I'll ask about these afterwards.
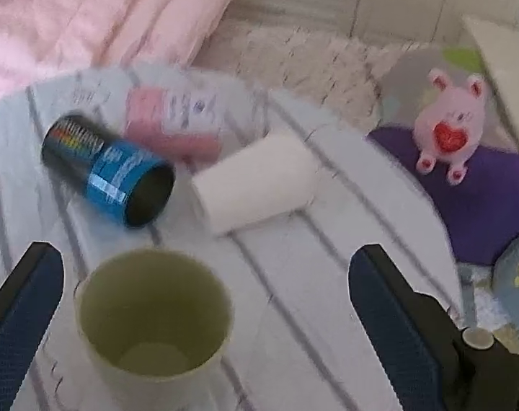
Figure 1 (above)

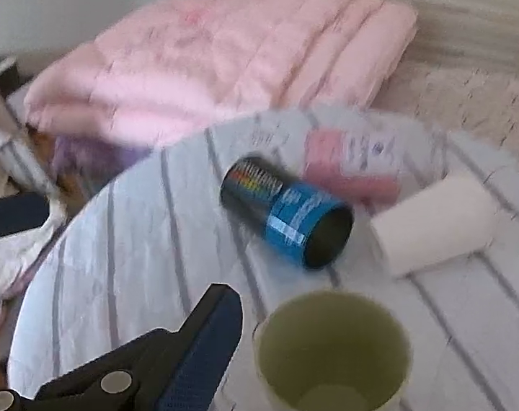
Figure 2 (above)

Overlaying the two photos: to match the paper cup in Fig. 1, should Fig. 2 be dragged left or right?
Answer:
left
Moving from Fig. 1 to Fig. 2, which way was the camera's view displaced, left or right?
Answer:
left
